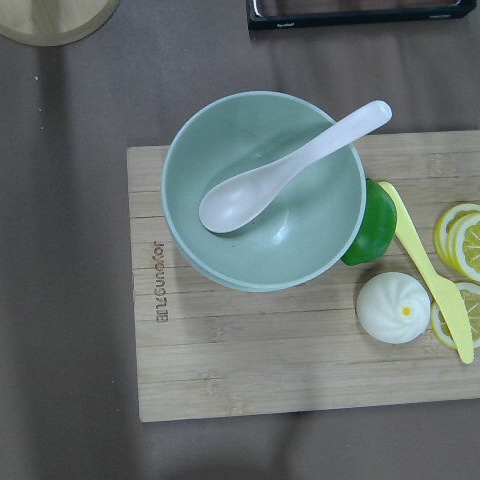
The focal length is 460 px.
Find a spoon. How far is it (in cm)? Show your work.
Position in the image: (236, 200)
Opposite edges: (202, 222), (390, 109)
Apparent size = √((390 - 202)² + (222 - 109)²) = 219 px
Physical size ≈ 14.9 cm
Depth = focal length · physical size / apparent size = 460 · 14.9 / 219 = 31.3 cm
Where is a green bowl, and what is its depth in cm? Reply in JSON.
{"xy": [245, 130], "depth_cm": 34.4}
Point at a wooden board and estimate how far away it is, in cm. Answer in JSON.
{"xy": [225, 352], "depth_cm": 40.0}
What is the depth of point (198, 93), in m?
0.43
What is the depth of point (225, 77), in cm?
42.9
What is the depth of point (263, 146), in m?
0.35
